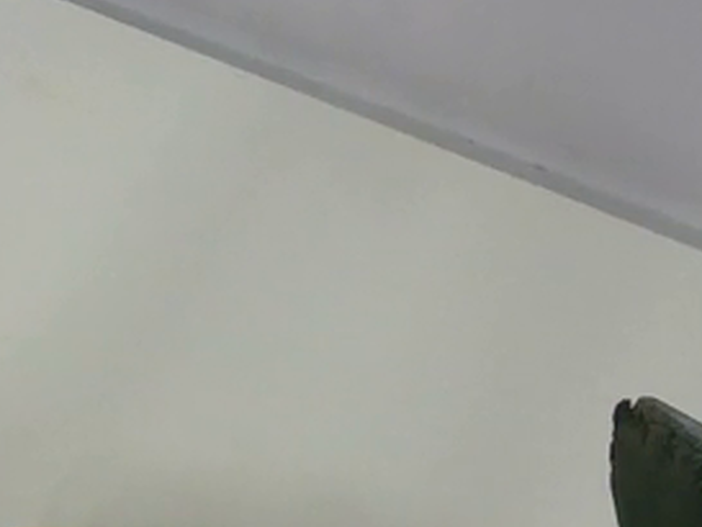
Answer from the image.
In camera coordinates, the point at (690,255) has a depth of 729 millimeters.
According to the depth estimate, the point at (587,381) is 657 millimeters from the camera.
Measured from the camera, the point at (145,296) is 663 millimeters away.
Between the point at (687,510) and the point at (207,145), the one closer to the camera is the point at (687,510).
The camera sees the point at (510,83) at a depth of 748 millimeters.
